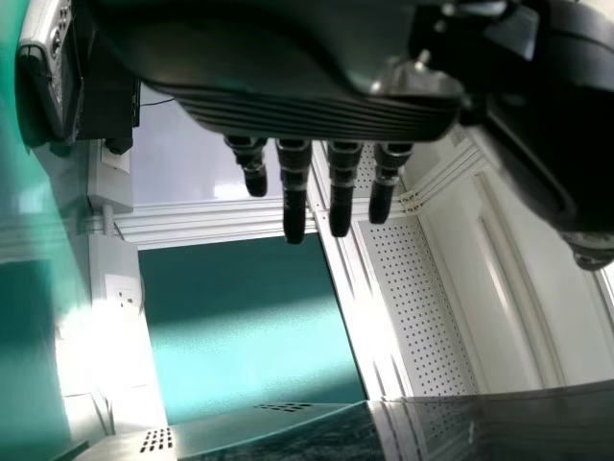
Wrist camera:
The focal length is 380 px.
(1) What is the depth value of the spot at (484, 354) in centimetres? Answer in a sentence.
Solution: It's roughly 81.9 cm from the lens.
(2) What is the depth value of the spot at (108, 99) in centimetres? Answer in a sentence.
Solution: It's roughly 38.2 cm from the lens.
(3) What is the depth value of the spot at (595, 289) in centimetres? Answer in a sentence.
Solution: It's roughly 58.1 cm from the lens.
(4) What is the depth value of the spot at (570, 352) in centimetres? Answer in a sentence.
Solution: It's roughly 64.3 cm from the lens.
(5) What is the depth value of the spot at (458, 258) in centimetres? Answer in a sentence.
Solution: It's roughly 86.9 cm from the lens.
